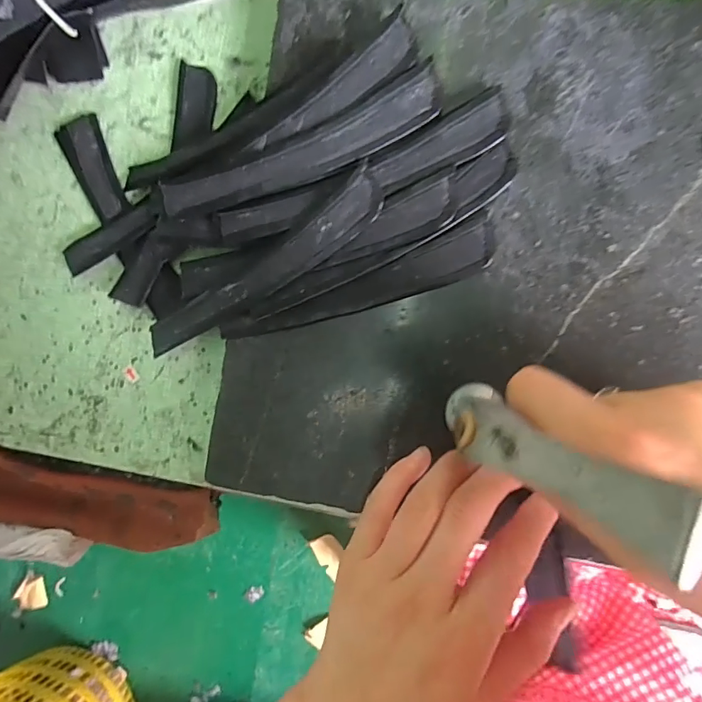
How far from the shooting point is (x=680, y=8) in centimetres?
23.1

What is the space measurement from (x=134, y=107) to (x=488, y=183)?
0.234 meters

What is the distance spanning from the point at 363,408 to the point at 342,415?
0.040 feet

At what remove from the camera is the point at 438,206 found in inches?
9.30

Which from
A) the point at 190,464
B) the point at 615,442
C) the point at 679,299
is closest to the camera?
the point at 615,442

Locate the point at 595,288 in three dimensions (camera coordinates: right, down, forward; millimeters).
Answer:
(128, -33, 234)

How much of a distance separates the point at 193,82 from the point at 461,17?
0.545 feet

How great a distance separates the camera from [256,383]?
0.256m

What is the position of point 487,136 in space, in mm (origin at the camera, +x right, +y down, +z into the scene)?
(72, -113, 235)

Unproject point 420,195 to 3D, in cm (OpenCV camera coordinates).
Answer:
(3.7, -8.3, 23.7)

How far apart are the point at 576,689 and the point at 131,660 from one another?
112.9cm

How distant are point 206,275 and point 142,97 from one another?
137 mm

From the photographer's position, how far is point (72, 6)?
25.8cm

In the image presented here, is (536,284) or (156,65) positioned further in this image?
(156,65)

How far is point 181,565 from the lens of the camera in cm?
106.5

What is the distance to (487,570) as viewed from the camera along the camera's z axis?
19.6cm

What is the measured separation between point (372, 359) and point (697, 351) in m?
0.165

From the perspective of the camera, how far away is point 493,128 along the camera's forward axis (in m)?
0.234

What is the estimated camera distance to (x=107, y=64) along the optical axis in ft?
0.971

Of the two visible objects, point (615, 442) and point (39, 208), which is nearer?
point (615, 442)

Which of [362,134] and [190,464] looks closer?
[362,134]

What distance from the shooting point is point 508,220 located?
0.240 m

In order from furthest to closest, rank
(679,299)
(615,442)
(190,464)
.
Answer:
(190,464) → (679,299) → (615,442)
